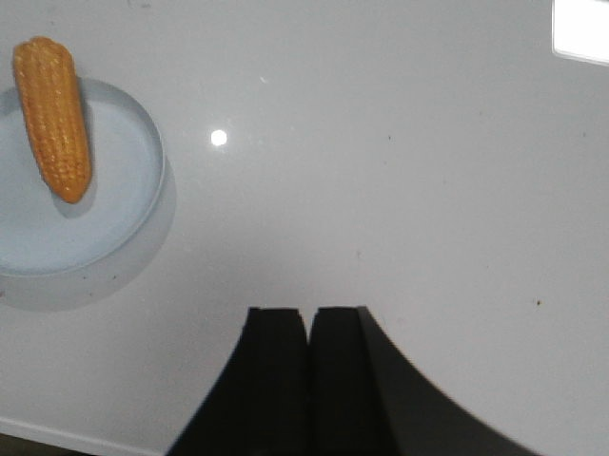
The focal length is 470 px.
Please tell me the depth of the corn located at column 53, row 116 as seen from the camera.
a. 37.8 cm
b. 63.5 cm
a. 37.8 cm
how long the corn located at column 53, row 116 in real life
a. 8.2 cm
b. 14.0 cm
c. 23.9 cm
b. 14.0 cm
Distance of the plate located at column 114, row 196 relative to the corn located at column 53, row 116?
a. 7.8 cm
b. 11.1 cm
a. 7.8 cm
